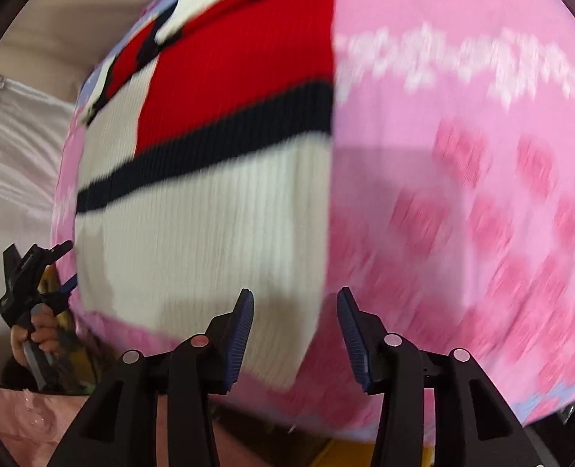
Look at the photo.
[INFO] the point at (224, 207) camera range: 142 millimeters
[INFO] the point at (190, 288) distance to camera: 154 millimeters
[INFO] depth at the pink cloth at (466, 178): 93 millimeters
[INFO] further back: the point at (395, 158) or the point at (266, 335): the point at (266, 335)
[INFO] the point at (221, 142) depth: 144 millimeters
[INFO] real distance the point at (395, 158) to the pink cloth at (466, 178): 40 millimeters
[INFO] distance from camera to the point at (299, 308): 124 millimeters
